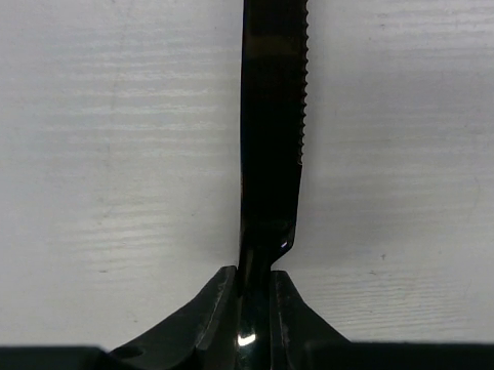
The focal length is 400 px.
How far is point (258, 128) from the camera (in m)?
0.120
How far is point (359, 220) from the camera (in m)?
0.144
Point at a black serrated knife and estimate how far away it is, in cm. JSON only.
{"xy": [275, 46], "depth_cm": 11.0}
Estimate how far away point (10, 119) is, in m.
0.127
